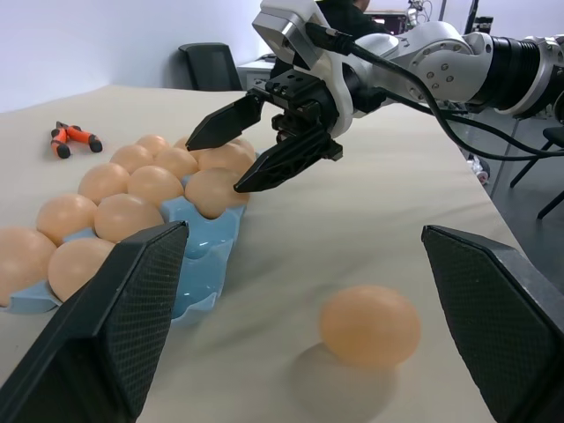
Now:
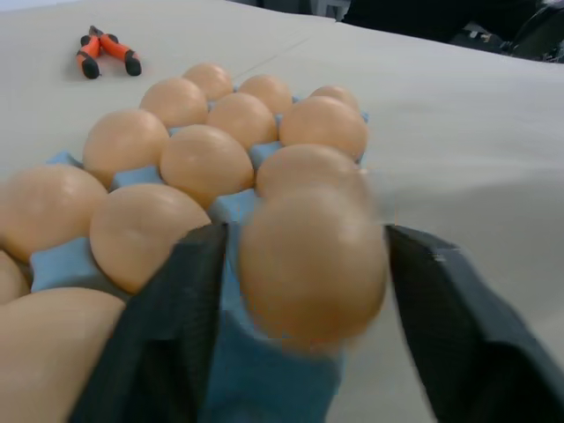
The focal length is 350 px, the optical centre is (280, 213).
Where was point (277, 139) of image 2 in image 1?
[198, 171]
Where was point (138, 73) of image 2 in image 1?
[100, 150]
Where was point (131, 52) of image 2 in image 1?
[93, 136]
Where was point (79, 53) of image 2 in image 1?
[53, 141]
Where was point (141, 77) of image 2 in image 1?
[103, 152]
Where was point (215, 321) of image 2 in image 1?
on the gripper
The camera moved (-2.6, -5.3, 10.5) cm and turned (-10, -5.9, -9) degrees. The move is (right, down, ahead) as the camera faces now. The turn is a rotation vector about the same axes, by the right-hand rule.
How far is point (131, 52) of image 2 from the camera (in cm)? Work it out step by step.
Match in image 1: (93, 136)
Lens distortion: small
With the camera's turn undone = (93, 136) rotated by (10, 5.9, 9) degrees = (146, 48)
Disparity in x = 146 - 131 = 15 px
Pixels from centre = 146 - 280 = -134 px
Depth = (focal length · move right - pixels from centre · move ahead) / disparity = (350 · (-2.6) - (-134) · 10.5) / 15 = (-910 - (-1407)) / 15 = 497 / 15 = 33.1 cm
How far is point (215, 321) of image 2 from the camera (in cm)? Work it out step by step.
Match in image 1: it moves with the camera, so can't triangulate
Depth ≈ 8.6 cm
